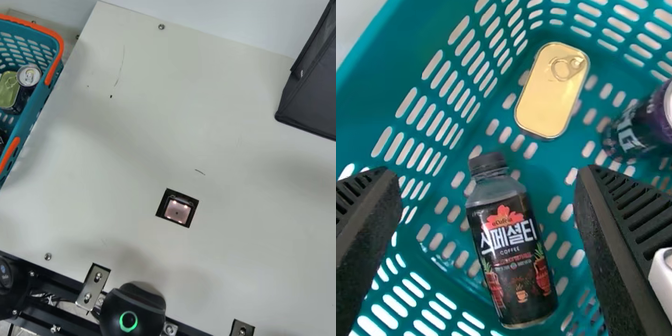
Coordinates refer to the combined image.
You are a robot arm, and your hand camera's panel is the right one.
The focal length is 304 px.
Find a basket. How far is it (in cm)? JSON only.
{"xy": [354, 94], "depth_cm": 17.1}
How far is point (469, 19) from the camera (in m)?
0.236
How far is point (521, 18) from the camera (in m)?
0.310
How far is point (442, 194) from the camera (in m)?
0.353
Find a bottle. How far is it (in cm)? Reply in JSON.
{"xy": [513, 257], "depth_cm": 27.5}
